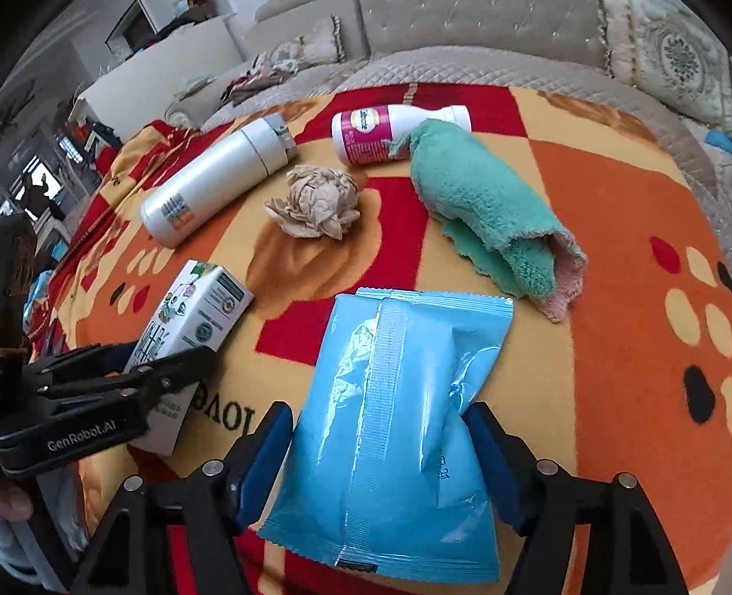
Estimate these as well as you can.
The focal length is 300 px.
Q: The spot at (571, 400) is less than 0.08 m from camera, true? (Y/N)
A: N.
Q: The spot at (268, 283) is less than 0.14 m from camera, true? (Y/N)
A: N.
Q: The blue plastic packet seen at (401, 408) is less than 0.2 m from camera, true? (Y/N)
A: Y.
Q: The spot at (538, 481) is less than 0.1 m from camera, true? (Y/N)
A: Y.
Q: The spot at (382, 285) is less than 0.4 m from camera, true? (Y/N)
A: Y.
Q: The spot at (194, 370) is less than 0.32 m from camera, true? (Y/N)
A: Y.
